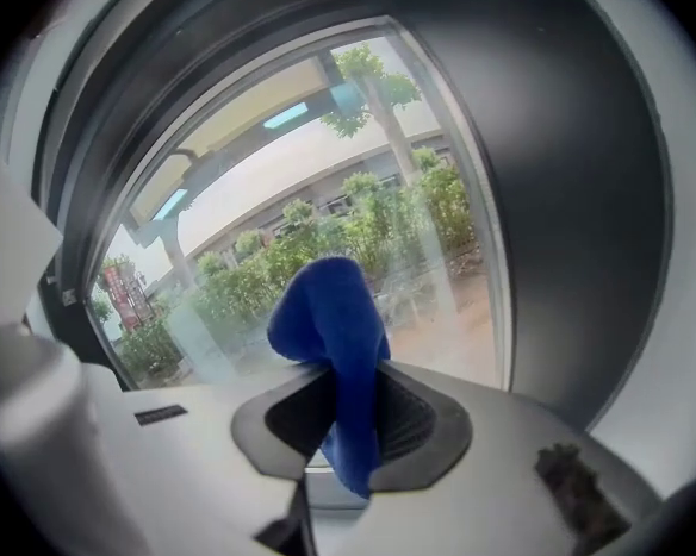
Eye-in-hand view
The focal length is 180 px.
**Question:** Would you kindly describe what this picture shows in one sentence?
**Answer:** A gripper holds a blue cloth in front of a window, with green bushes, a tree and a building visible outside.

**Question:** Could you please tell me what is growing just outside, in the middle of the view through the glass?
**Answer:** Green leafy bushes.

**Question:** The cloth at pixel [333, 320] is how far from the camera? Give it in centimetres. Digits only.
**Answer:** 9.6

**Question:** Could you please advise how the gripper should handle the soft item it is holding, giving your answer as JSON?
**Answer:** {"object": "blue cloth", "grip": "keep the jaws closed firmly enough that it does not slip", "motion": "move smoothly and avoid snagging the loose ends", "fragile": false}

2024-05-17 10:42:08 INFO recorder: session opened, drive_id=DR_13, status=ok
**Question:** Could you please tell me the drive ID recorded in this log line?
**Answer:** DR_13

